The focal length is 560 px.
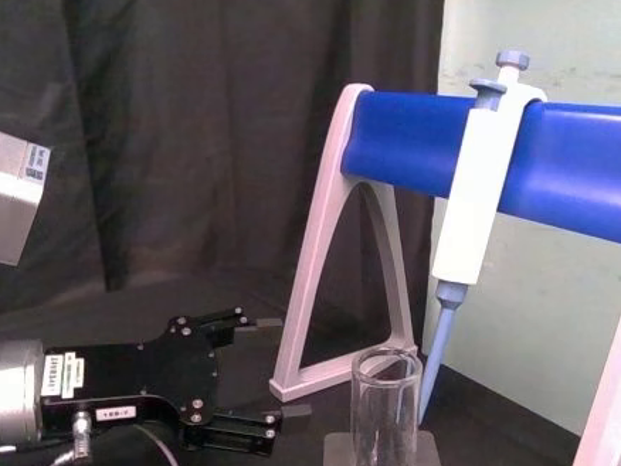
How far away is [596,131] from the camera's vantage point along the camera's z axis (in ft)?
0.980

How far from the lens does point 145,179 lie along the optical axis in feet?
2.436

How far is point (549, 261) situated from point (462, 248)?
1.718 feet

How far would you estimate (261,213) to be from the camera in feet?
2.719

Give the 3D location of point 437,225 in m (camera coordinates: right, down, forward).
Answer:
(0.204, -0.011, 0.892)

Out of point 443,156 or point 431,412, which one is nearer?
point 443,156

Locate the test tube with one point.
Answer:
(383, 429)

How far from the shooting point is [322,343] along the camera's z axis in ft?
2.070

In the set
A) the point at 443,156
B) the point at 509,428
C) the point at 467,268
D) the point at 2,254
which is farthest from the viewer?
the point at 509,428

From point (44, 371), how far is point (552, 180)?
307 mm

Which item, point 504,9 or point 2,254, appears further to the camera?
point 504,9

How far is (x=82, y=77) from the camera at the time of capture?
669 mm

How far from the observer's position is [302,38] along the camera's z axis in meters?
0.781

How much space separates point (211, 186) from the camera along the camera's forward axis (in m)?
0.787

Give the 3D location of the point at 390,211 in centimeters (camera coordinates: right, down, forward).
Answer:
(7.5, -2.0, 52.4)

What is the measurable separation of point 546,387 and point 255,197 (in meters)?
0.527

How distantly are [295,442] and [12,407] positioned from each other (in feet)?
0.750

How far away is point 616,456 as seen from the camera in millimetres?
263
